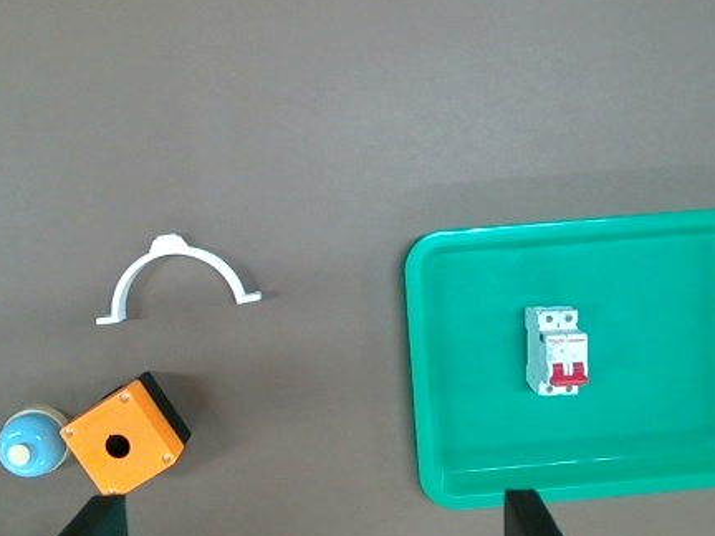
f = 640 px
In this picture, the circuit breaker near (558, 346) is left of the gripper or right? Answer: Right
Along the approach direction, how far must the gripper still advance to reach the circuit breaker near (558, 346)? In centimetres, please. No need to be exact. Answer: 37 cm
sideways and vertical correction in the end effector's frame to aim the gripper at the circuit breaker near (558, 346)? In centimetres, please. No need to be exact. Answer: Right: 18 cm; down: 5 cm
